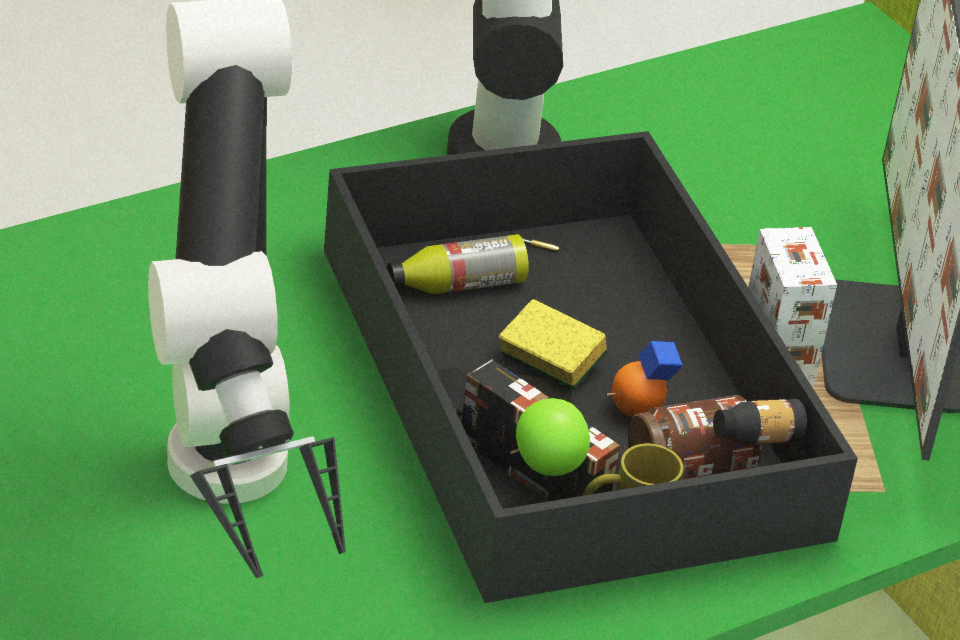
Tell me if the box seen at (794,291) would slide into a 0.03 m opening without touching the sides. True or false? False.
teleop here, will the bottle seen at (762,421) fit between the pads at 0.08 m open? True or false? True.
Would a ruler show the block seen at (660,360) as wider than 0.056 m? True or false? False.
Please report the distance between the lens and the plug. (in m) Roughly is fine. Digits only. 3.1
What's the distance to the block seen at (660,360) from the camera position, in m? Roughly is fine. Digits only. 2.9
